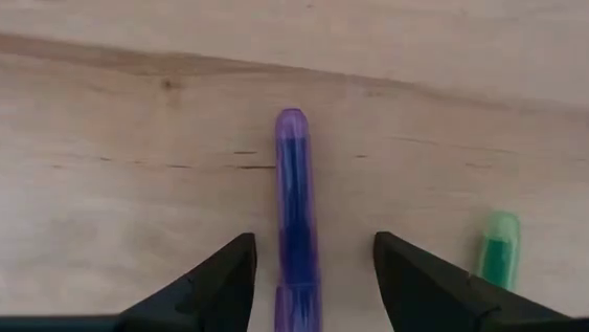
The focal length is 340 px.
(1) A tool is carried from the purple marker at (297,294) straight over to the green marker at (499,257). Does it head right or left in the picture?
(A) right
(B) left
Solution: A
(2) Looking at this photo directly, which side of the picture is the green marker at (499,257) on, left or right?
(A) left
(B) right
Solution: B
